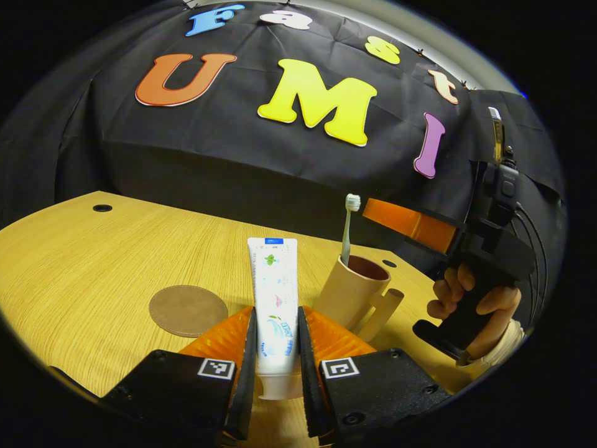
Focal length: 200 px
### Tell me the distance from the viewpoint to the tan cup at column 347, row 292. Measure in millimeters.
Maybe 196 mm.

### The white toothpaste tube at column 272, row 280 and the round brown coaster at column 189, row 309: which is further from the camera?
The round brown coaster, by depth.

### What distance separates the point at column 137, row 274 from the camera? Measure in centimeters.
18.8 cm.

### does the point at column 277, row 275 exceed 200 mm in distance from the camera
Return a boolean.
false

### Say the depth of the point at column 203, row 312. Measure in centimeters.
I'd estimate 18.3 cm.

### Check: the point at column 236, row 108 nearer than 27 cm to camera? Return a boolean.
false

